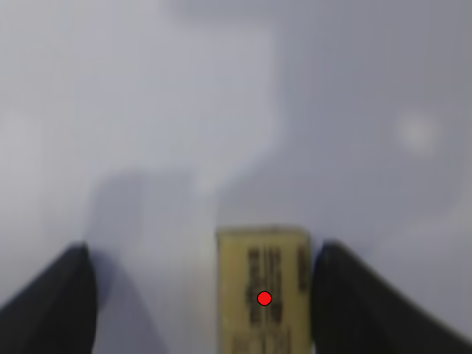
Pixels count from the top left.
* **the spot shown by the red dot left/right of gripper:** right
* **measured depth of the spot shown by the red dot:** 11 centimetres
